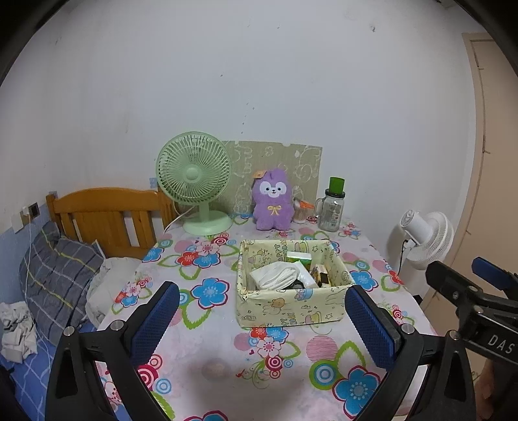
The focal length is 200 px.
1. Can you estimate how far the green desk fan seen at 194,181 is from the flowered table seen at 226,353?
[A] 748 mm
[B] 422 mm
[B] 422 mm
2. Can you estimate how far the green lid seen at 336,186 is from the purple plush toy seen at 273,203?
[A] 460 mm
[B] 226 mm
[B] 226 mm
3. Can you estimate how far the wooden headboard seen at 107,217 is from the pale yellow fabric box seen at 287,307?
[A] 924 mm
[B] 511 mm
[A] 924 mm
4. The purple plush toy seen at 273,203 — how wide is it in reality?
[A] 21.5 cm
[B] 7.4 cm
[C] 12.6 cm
[C] 12.6 cm
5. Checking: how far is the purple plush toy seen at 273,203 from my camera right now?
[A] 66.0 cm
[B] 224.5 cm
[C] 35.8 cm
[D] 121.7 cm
[A] 66.0 cm
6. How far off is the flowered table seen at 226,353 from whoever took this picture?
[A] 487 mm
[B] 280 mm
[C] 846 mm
[B] 280 mm
